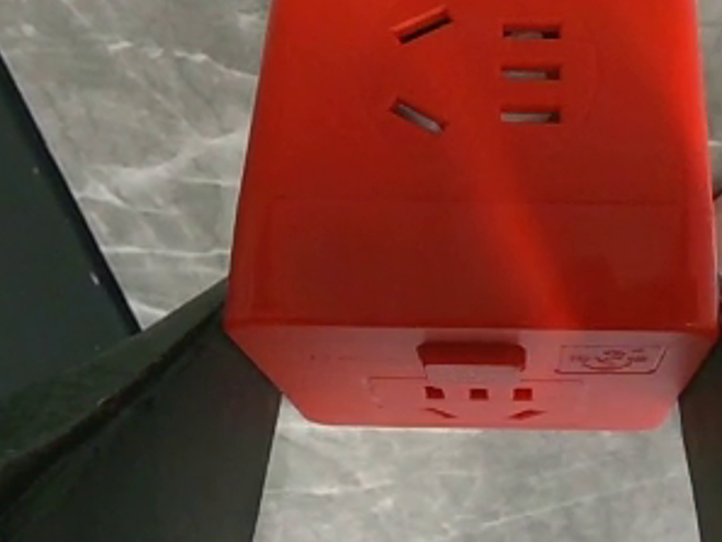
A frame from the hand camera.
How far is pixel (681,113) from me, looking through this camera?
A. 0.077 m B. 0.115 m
B. 0.115 m

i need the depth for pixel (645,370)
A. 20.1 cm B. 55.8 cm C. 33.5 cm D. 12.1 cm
D. 12.1 cm

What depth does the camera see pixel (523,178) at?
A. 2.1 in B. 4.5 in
B. 4.5 in

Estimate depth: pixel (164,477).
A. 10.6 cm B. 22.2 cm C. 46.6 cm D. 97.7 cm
A. 10.6 cm

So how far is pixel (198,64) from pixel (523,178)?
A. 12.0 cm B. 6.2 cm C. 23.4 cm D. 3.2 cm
A. 12.0 cm

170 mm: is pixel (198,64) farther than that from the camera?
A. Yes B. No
A. Yes

